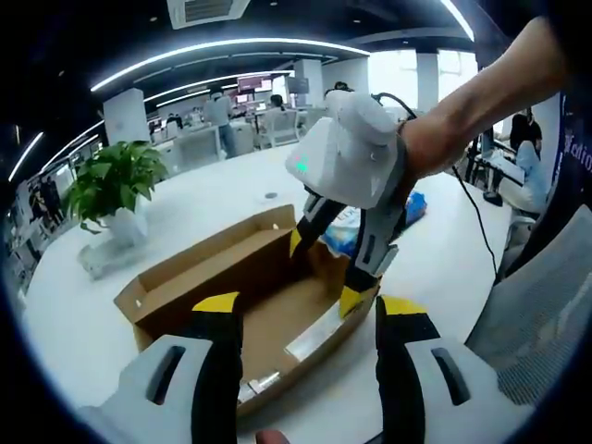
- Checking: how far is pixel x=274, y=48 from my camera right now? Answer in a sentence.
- The distance between the lens and pixel x=274, y=48 is 3935 millimeters.
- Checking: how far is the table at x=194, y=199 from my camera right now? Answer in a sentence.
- The distance between the lens and the table at x=194, y=199 is 626 millimeters.
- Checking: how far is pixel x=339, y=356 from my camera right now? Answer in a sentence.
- The distance between the lens and pixel x=339, y=356 is 207 millimeters.
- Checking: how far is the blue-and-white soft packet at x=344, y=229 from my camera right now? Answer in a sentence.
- The distance between the lens and the blue-and-white soft packet at x=344, y=229 is 344 millimeters.
